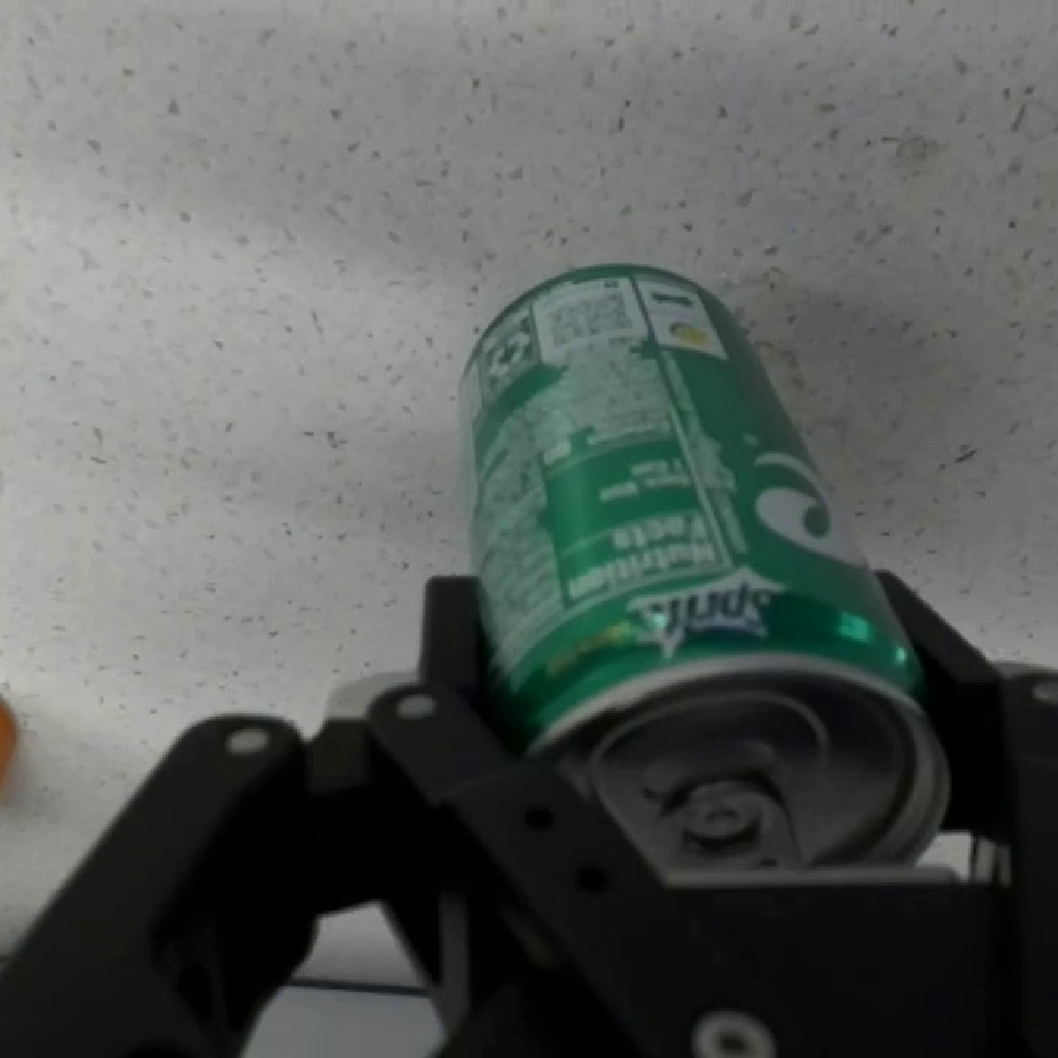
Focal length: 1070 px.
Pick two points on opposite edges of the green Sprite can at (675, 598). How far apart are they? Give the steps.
True size ≈ 5.3 cm
Edges: (492, 697), (838, 511)
Size in pixels = √((838 − 492)² + (697 − 511)²) = 393 px
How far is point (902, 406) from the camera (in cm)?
30.0
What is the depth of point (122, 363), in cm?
27.9
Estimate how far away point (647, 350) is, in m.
0.166
